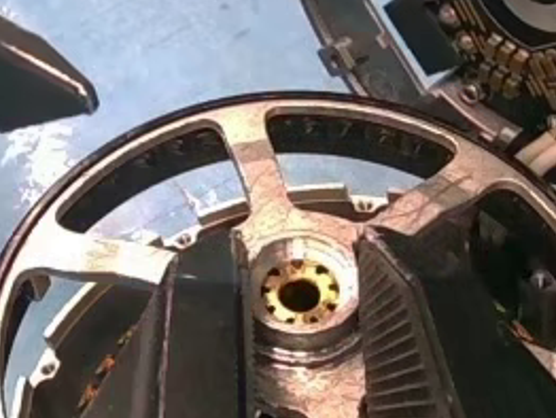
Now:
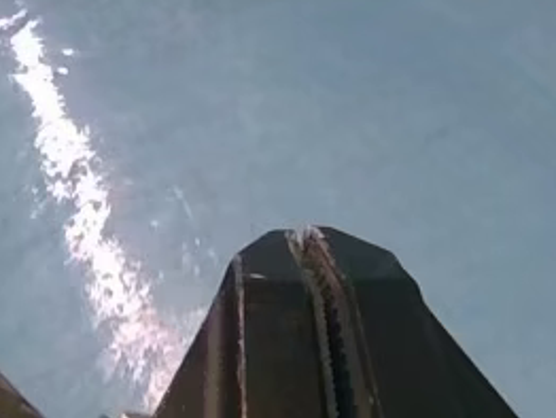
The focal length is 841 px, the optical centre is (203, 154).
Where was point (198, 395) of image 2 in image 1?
on the gripper
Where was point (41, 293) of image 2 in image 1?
out of view
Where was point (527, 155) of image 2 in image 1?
out of view
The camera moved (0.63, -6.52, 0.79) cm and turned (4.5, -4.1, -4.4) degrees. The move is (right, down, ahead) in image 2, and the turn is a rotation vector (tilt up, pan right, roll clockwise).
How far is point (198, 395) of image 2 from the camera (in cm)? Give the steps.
In image 1: it moves with the camera, so can't triangulate
Depth by eye ≈ 7.2 cm
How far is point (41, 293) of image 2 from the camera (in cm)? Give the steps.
In image 1: out of view, so can't triangulate
Depth by eye ≈ 30.0 cm
